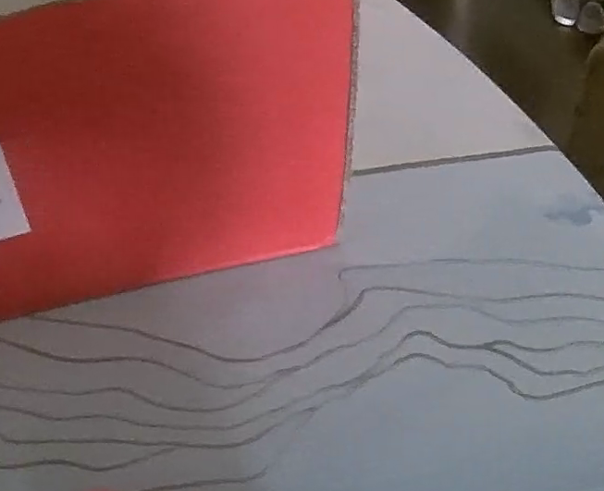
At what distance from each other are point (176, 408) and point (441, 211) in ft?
0.430

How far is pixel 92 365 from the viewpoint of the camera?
20.7 cm

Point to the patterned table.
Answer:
[450,424]

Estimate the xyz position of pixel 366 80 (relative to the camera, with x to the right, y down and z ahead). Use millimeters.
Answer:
(34, -82, 337)

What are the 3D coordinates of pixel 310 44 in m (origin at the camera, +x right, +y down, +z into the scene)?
(0.004, -0.054, 0.182)

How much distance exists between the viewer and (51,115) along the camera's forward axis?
169mm

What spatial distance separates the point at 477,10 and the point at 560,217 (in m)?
2.216

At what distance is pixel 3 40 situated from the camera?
0.148 metres

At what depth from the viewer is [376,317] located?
226mm

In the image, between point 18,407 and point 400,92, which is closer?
point 18,407

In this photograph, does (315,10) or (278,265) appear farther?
(278,265)

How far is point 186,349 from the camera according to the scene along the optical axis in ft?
0.699

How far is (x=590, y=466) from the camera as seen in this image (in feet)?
0.621

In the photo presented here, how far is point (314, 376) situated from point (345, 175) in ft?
0.218

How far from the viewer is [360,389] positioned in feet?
0.671

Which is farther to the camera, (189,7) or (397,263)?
(397,263)

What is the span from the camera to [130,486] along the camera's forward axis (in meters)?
0.177

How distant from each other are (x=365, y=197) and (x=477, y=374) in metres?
0.088
